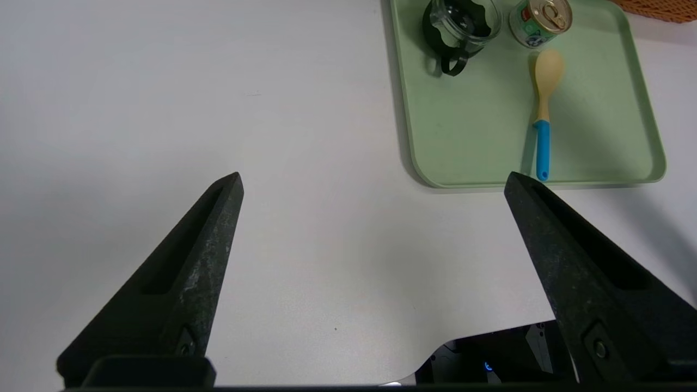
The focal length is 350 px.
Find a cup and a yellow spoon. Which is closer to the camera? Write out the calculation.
Cup: at (475, 22), depth ~ 37.7 cm
Yellow spoon: at (550, 61), depth ~ 43.1 cm
Comparison: 37.7 < 43.1
Closer: cup
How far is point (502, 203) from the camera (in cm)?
37.6
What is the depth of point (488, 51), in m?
0.412
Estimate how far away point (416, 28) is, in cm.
38.5
